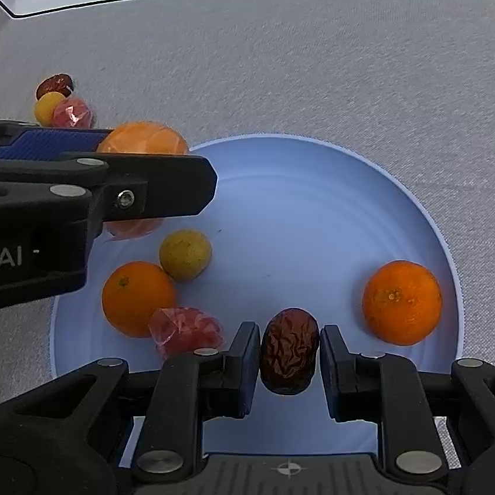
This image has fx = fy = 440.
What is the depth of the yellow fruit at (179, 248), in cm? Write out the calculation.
Actual size ~ 2.5 cm
Edges: (167, 236), (202, 270)
Apparent size = sqrt((202 - 167)**2 + (270 - 236)**2) = 49 px
Depth = focal length * actual size / apparent size = 440 * 2.5 / 49 = 22.4 cm
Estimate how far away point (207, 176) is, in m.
0.138
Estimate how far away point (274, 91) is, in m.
0.291
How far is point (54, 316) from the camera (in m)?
0.202
